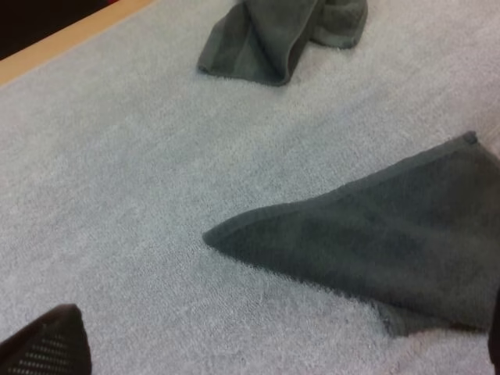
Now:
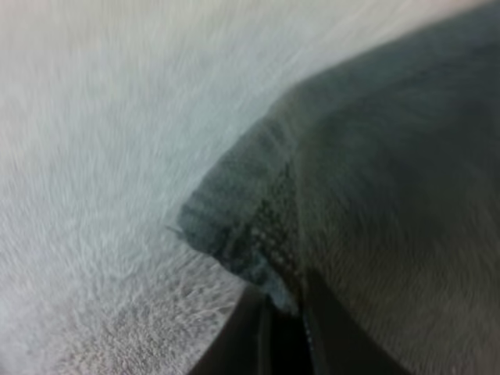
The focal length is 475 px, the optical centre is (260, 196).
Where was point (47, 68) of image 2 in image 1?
[152, 175]
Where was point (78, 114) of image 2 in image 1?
[181, 208]
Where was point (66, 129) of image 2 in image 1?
[173, 220]
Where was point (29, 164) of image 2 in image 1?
[144, 249]
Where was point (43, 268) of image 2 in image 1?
[164, 332]
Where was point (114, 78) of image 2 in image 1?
[207, 179]
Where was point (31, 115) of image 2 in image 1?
[143, 211]
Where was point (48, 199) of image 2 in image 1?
[163, 276]
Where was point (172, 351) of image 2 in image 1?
out of view
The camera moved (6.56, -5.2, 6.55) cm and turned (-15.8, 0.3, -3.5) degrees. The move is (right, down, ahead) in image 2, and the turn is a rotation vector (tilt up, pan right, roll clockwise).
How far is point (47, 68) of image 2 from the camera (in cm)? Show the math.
Match in image 1: (152, 175)
Lens distortion: small
Corrected for the turn = (152, 175) rotated by (15.8, -0.3, 3.5) degrees = (149, 31)
Parallax in x = 149 − 47 = 102 px
Pixels from centre = 149 − 260 = -111 px
Depth = (focal length × move right − pixels from centre × move ahead) ÷ parallax = (475 × 6.56 − (-111) × 6.55) ÷ 102 = (3116 − (-727.05)) ÷ 102 = 3843.05 ÷ 102 = 37.7 cm
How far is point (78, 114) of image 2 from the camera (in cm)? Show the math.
Match in image 1: (181, 208)
Lens distortion: small
Corrected for the turn = (181, 208) rotated by (15.8, -0.3, 3.5) degrees = (179, 69)
Parallax in x = 179 − 78 = 101 px
Pixels from centre = 179 − 260 = -81 px
Depth = (focal length × move right − pixels from centre × move ahead) ÷ parallax = (475 × 6.56 − (-81) × 6.55) ÷ 101 = (3116 − (-530.55)) ÷ 101 = 3646.55 ÷ 101 = 36.1 cm
